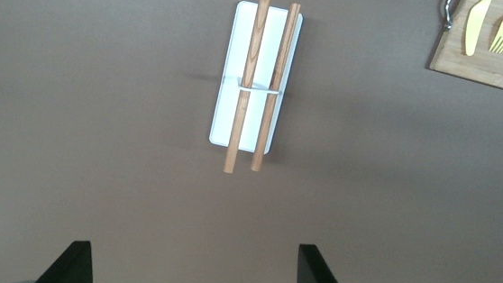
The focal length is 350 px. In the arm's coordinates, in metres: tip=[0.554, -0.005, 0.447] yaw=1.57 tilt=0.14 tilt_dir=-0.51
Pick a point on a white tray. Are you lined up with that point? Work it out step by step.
White tray: at (233, 65)
Spot straight below the gripper: (228, 114)
Error right in the image ≈ 0.008 m
Error up in the image ≈ 0.082 m
Image right, in the arm's axes = (cos(yaw), sin(yaw)) = (cos(1.57), sin(1.57)) = (0.001, 1.000)
Image up, in the arm's axes = (-sin(yaw), cos(yaw)) = (-1.000, 0.001)
Move = error right · image right + error up · image up = 0.008 · (0.001, 1.000) + 0.082 · (-1.000, 0.001) = (-0.082, 0.008) m
New position = tip + move = (0.554, -0.005) + (-0.082, 0.008) = (0.472, 0.003) m
Distance to move = √((-0.082)² + 0.008²) = 0.082 m
Lined up (within 0.02 m)? 0.082 ≥ 0.02, so no
